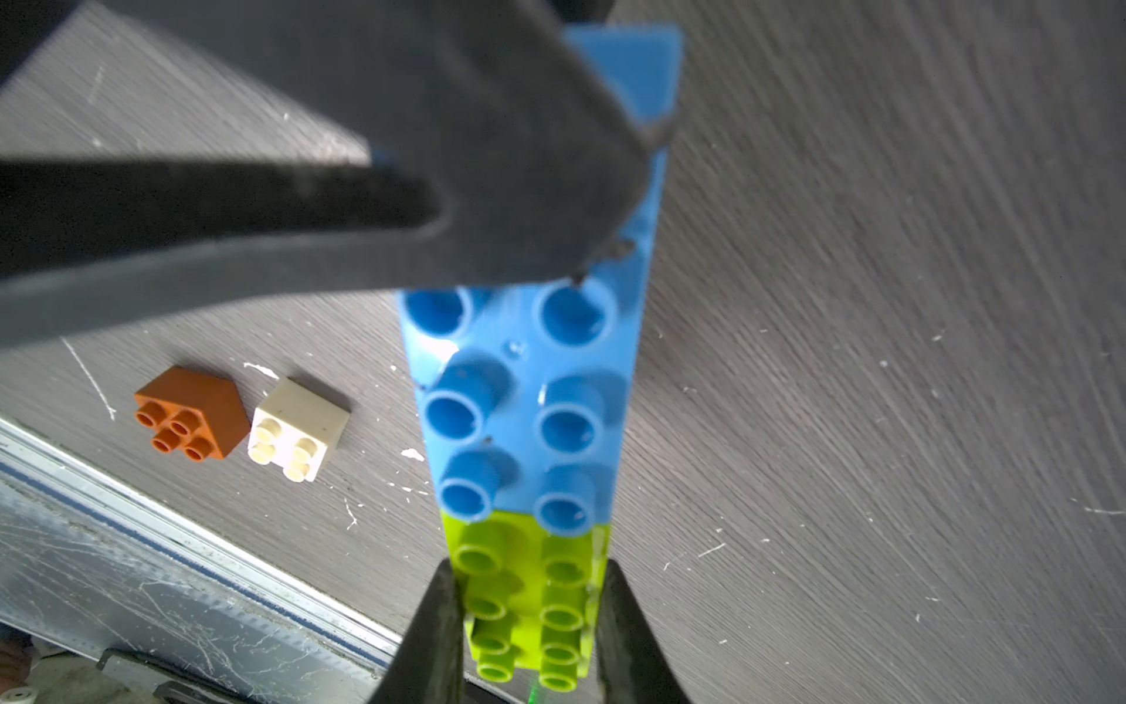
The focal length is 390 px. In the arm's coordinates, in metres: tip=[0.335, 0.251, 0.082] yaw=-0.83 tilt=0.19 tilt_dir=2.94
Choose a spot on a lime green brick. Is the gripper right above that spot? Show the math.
Lime green brick: pixel (529, 586)
Going straight down, the gripper lands at: (570, 582)
Offset right in the image ≈ -0.008 m
Offset up in the image ≈ 0.012 m
Image right, in the arm's axes = (cos(yaw), sin(yaw)) = (cos(-0.83), sin(-0.83)) = (0.675, -0.738)
Image up, in the arm's axes = (-sin(yaw), cos(yaw)) = (0.738, 0.675)
Move = offset right × image right + offset up × image up = -0.008 × (0.675, -0.738) + 0.012 × (0.738, 0.675) = (0.003, 0.014) m
New position = tip + move = (0.335, 0.251) + (0.003, 0.014) = (0.338, 0.265) m
Distance to move = √(0.003² + 0.014²) = 0.014 m
Lined up (within 0.02 m)? 0.014 < 0.02, so yes
